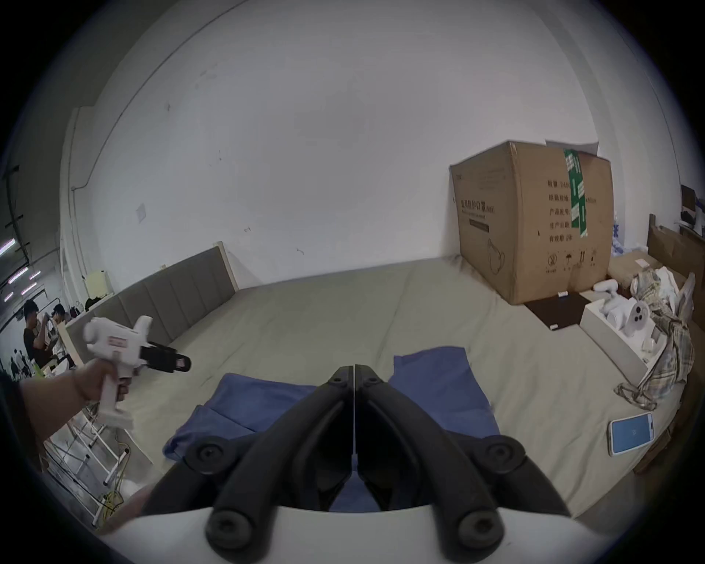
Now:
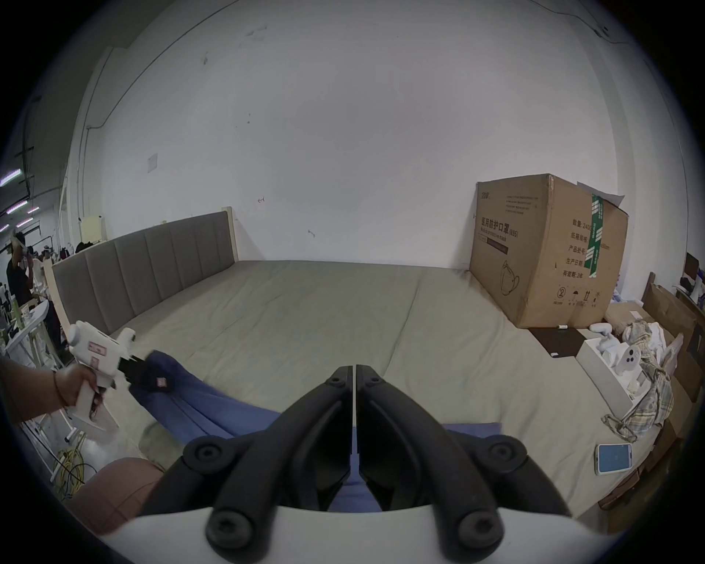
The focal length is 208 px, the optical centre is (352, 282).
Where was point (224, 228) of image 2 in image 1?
[218, 263]
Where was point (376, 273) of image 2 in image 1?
[366, 277]
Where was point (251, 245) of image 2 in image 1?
[247, 273]
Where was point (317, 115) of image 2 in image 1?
[281, 137]
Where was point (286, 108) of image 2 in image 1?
[251, 137]
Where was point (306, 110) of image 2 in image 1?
[270, 135]
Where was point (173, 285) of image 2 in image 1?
[180, 324]
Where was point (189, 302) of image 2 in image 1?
[197, 337]
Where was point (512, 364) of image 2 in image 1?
[506, 345]
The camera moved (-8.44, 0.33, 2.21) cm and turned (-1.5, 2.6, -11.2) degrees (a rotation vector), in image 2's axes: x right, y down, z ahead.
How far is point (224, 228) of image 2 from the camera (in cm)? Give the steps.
In image 1: (218, 263)
Lens distortion: too large to triangulate
Estimated depth ≈ 115.4 cm
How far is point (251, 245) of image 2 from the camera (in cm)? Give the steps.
In image 1: (247, 273)
Lens distortion: too large to triangulate
Estimated depth ≈ 128.3 cm
